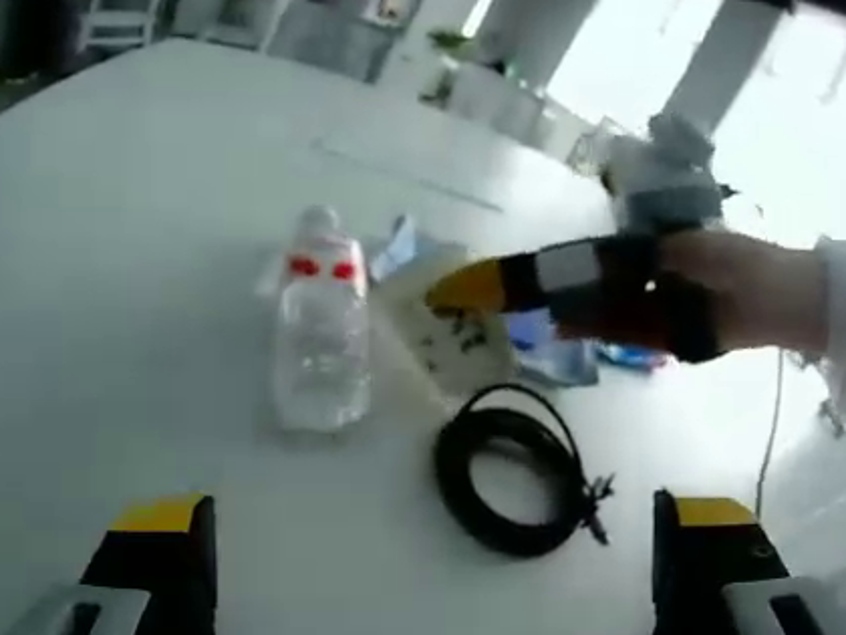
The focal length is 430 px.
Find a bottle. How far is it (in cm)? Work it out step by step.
Location: (319, 333)
Edge pixels: (274, 319), (369, 319)
Size in pixels = 369 - 274 = 95 px
Actual size ~ 5.4 cm
Distance from the camera = focal length * actual size / size in pixels = 430 * 5.4 / 95 = 24.4 cm
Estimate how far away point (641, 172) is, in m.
0.21
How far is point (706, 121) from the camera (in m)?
2.24
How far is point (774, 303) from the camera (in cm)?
17.1
